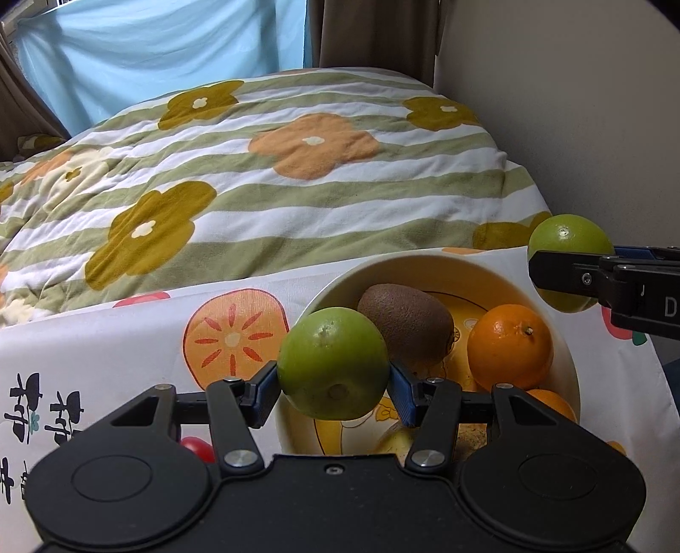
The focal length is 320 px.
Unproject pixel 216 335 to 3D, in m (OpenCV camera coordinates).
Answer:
(-0.087, 0.030, 0.222)

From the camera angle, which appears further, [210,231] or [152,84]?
[152,84]

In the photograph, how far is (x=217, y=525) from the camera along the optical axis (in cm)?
4.2

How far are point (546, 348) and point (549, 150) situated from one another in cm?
81.3

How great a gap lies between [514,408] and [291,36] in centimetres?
147.5

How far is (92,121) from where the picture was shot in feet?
3.19

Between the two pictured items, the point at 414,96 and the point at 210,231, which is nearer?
the point at 210,231

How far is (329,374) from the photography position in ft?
0.39

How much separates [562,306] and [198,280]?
0.46m

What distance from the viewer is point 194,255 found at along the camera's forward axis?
0.47 metres

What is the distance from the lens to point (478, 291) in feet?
0.73

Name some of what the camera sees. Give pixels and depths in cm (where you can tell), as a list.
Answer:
- cream bowl (425, 260): 21.9 cm
- small red fruit (198, 447)
- green round fruit (334, 364): 11.8 cm
- brown kiwi (406, 323): 18.7 cm
- striped flower quilt (255, 179): 58.0 cm
- white fruit-print cloth (106, 353): 20.9 cm

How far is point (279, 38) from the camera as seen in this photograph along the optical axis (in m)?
1.00

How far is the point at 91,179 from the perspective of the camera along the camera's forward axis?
2.060 feet

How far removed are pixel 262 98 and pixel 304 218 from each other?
0.54m

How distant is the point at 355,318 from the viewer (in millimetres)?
131

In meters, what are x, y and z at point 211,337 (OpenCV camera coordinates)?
(-0.090, 0.031, 0.220)

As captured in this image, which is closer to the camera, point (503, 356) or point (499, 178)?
point (503, 356)
